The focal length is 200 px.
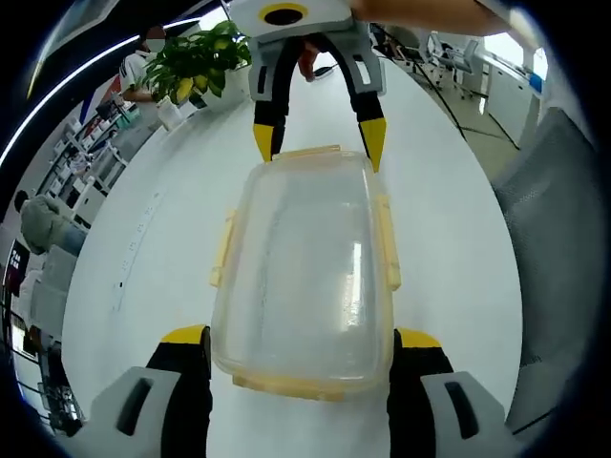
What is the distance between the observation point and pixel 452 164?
0.208 m

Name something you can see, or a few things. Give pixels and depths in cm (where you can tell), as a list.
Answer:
- table (449, 239): 16.6 cm
- lidded container (304, 272)

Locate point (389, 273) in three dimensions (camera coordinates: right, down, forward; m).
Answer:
(0.051, 0.021, 0.108)

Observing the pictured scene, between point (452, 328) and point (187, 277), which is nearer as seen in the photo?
point (452, 328)

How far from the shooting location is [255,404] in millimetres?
134

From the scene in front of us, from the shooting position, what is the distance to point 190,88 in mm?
340

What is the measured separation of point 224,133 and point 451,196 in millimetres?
460

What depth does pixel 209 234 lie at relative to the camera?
0.248m

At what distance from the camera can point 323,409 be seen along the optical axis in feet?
0.401

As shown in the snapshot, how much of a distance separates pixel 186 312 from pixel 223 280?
0.124m

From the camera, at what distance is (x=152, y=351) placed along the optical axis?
0.181 meters

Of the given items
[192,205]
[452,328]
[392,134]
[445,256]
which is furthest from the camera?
[192,205]

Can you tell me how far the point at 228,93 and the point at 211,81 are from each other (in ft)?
0.299

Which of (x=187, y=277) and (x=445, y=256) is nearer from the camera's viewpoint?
(x=445, y=256)

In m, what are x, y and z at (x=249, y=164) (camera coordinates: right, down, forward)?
(-0.084, -0.115, 0.302)

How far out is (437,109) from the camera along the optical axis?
11.03 inches

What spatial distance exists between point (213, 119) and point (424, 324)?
67.0cm

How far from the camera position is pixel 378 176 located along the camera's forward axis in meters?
0.226
